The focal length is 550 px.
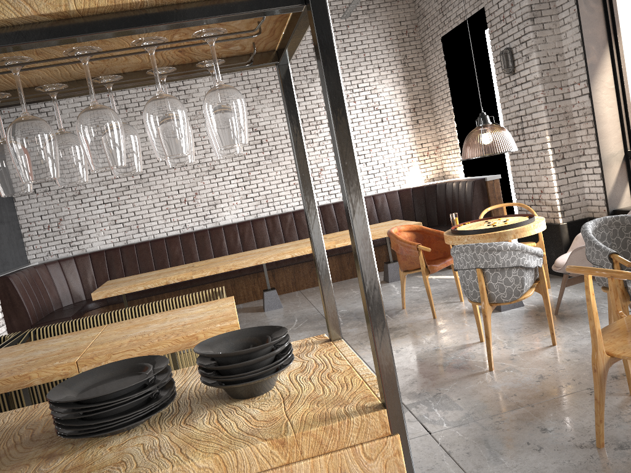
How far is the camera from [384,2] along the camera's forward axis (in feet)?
29.8

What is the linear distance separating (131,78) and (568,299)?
4.80 m

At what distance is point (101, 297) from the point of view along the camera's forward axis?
6.39 metres

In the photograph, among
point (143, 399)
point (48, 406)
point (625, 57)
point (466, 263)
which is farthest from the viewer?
point (625, 57)

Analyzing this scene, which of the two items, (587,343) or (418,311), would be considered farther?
(418,311)

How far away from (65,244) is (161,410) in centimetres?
781

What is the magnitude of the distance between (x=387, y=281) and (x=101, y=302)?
3937 millimetres

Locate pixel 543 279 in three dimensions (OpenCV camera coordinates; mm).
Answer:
(1683, 398, 4027)

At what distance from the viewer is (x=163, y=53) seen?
146 centimetres

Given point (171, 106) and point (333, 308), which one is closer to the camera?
point (171, 106)

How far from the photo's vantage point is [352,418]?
1190 millimetres

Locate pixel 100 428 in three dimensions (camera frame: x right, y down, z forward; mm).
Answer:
(-517, 489, 1315)

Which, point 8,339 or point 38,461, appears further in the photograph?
point 8,339

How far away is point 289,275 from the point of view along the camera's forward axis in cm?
802

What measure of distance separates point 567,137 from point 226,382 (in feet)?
18.0

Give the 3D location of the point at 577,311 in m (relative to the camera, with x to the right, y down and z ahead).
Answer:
(2.28, 0.75, 4.76)

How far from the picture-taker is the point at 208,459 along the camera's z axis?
114 centimetres

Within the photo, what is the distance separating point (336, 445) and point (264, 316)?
18.9 ft

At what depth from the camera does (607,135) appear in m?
5.48

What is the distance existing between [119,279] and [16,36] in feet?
21.7

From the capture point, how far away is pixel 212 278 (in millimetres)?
7792

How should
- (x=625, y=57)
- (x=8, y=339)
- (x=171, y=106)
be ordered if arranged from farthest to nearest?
(x=625, y=57)
(x=8, y=339)
(x=171, y=106)

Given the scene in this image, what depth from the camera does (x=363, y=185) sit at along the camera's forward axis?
9.17 meters
